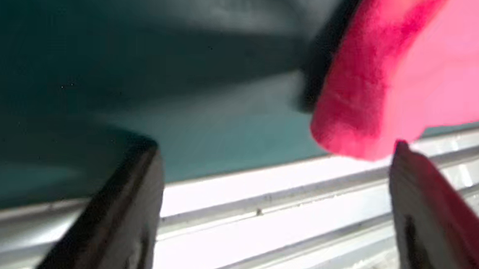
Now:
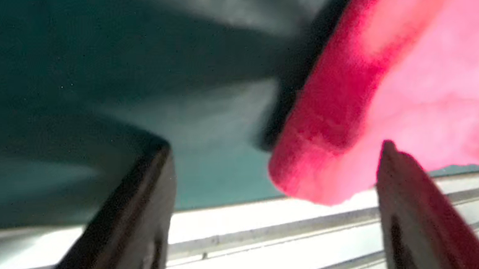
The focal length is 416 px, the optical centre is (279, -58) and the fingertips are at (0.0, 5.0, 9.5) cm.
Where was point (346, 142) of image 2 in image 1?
[385, 100]
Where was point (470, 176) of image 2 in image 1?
out of view
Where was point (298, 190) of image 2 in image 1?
[341, 147]
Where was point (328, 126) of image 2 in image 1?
[365, 86]
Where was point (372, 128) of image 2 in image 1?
[410, 85]
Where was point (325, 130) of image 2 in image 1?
[362, 90]
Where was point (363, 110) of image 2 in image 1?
[399, 68]
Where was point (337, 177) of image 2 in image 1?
[378, 133]
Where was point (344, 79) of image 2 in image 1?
[378, 39]
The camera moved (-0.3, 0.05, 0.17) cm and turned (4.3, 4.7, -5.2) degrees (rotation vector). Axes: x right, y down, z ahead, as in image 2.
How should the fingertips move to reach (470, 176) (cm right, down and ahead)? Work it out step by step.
Same point in image 1: out of view, so can't triangulate
Depth ≈ 19.6 cm
Right of the camera ≈ 9.1 cm
Down from the camera ≈ 10.4 cm
From the fingertips = (right, down, depth) - fingertips = (9.1, 10.4, 19.6) - (0.0, 5.0, 9.5) = (9.1, 5.4, 10.1) cm
Between the fingers? no
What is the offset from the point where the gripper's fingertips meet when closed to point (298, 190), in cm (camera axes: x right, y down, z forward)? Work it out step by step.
Same point in image 1: (341, 147)
Lens distortion: small, but non-square pixels can throw off triangulation
Depth ≈ 10.6 cm
Right of the camera ≈ 0.5 cm
Down from the camera ≈ 5.9 cm
From the fingertips = (right, down, depth) - fingertips = (0.5, 5.9, 10.6) - (0.0, 5.0, 9.5) = (0.5, 0.9, 1.1) cm
Between the fingers? maybe
